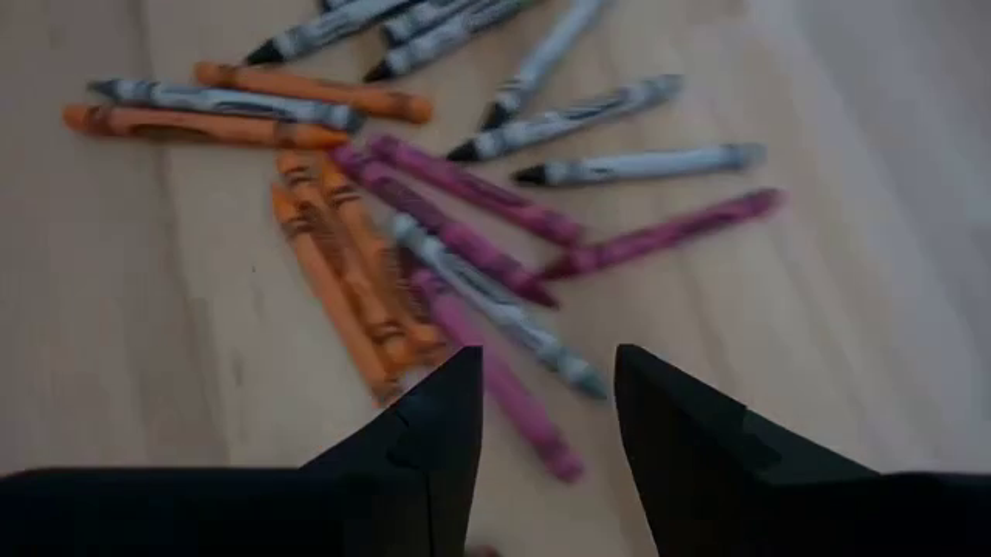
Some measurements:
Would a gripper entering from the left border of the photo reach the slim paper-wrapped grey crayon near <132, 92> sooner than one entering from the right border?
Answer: yes
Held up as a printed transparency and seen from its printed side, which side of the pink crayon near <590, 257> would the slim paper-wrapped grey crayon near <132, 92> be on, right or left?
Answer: left
